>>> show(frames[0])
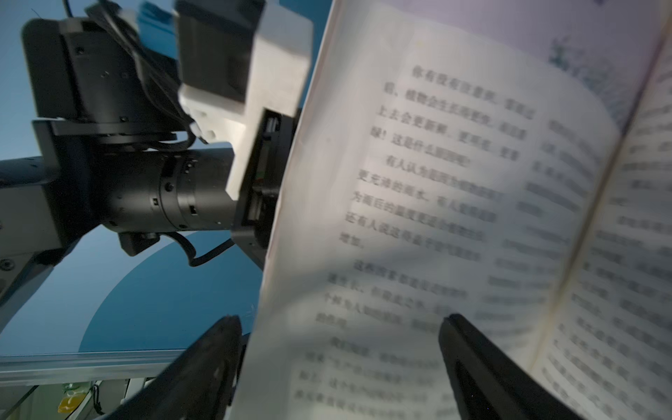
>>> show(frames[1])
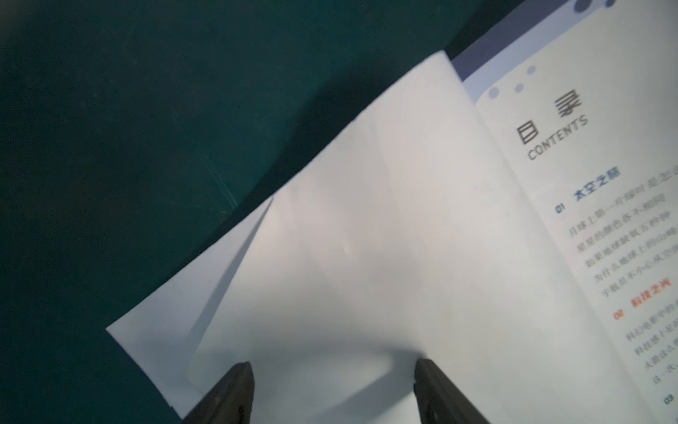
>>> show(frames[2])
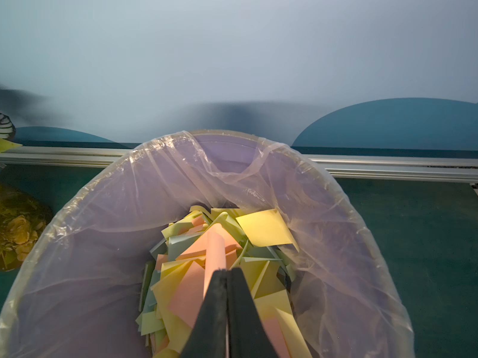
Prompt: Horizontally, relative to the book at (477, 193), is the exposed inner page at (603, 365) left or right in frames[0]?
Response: right

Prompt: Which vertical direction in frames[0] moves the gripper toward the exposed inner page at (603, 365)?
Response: down

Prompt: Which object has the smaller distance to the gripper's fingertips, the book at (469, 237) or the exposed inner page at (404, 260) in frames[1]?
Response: exposed inner page

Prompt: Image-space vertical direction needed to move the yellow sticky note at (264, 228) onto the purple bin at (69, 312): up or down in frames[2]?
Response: down

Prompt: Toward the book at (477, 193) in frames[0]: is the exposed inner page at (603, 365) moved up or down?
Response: up

